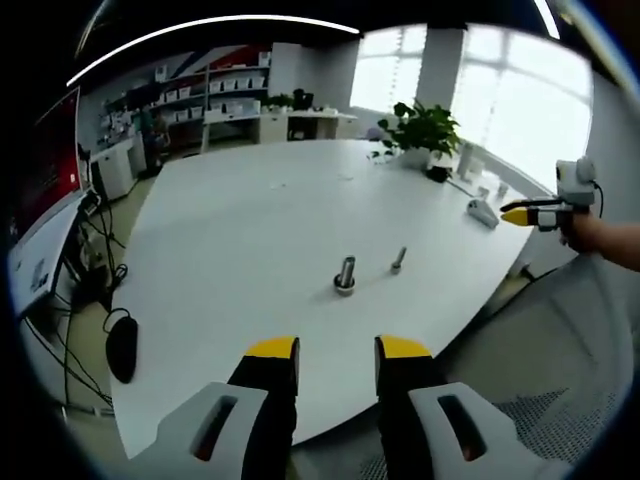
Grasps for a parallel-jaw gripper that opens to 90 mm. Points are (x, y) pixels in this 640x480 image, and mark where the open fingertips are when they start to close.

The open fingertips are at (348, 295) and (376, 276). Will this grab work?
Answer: No

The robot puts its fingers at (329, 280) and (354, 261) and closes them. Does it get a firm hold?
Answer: Yes

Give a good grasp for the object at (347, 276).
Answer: [[330, 266], [364, 278]]

